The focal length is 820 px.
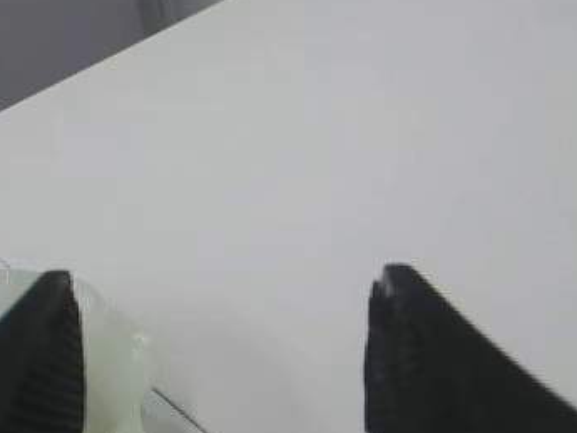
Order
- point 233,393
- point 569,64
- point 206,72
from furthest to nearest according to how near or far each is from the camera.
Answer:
1. point 206,72
2. point 569,64
3. point 233,393

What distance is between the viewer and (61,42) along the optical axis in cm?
122.3

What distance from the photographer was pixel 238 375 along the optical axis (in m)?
0.429

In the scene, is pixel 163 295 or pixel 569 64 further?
pixel 569 64

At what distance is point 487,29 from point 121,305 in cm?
41.0

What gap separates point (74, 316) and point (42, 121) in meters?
0.622

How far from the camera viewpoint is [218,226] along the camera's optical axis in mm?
531

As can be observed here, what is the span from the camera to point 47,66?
3.982ft

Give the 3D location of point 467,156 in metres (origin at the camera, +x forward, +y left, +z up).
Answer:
(0.556, -0.119, 0.041)

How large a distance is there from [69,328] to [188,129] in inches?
21.46

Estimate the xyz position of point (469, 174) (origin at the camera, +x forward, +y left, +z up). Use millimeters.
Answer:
(540, -116, 28)

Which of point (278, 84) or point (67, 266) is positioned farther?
point (278, 84)

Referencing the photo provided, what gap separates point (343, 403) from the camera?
15.98 inches

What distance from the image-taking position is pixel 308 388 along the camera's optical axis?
41.6 centimetres

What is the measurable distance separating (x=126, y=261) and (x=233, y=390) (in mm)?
133

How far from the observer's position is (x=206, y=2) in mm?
1353

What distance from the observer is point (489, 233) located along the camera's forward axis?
0.491m

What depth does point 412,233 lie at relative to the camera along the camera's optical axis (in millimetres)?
500

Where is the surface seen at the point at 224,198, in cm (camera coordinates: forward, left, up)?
(55.6, 4.3, 1.2)

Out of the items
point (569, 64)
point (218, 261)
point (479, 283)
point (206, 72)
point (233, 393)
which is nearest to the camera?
point (233, 393)

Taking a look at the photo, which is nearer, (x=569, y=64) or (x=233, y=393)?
(x=233, y=393)

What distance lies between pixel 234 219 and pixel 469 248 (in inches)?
5.81

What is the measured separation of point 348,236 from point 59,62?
0.860 m
